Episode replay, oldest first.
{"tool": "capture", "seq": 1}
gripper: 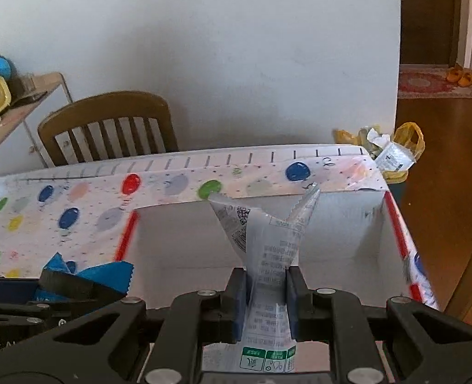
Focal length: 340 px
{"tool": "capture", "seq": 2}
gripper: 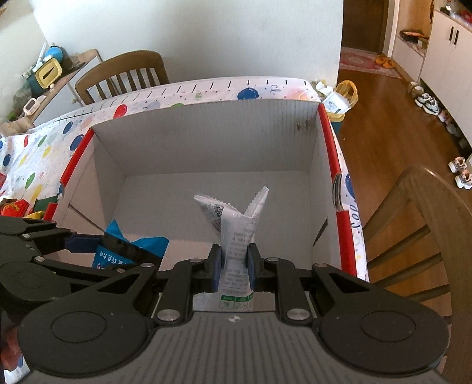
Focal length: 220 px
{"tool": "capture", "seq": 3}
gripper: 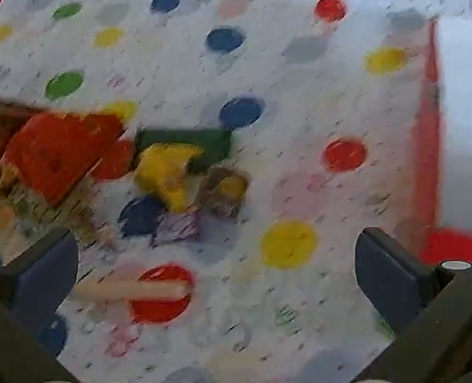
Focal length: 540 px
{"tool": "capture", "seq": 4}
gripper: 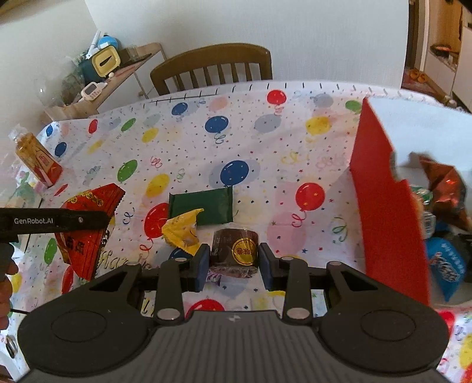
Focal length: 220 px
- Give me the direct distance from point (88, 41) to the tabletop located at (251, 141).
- 114 centimeters.
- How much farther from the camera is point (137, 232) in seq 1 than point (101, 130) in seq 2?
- 13 centimeters.
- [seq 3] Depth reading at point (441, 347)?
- 7 centimeters.
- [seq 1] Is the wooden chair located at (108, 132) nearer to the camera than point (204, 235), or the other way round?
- Point (204, 235).
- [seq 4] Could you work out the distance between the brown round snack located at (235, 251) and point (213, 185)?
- 17 centimeters.
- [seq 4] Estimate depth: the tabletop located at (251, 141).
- 33 centimeters.
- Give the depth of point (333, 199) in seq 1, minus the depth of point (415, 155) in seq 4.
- 12 centimeters.
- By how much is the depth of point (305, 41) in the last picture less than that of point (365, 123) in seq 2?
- 49 centimeters.
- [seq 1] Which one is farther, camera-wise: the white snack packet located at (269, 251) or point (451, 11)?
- Point (451, 11).
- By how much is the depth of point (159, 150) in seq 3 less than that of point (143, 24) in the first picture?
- 67 centimeters.
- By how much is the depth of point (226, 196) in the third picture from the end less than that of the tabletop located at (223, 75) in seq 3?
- 26 centimeters.
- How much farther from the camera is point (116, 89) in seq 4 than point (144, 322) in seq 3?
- 31 centimeters.
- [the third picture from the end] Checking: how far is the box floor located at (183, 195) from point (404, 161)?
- 143 centimeters.
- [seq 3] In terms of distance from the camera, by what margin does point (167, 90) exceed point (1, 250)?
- 15 centimeters.
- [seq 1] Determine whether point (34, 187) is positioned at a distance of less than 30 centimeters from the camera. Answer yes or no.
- No.
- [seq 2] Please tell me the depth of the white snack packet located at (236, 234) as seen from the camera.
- 13 centimeters.
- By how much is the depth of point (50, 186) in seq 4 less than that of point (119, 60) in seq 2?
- 21 centimeters.
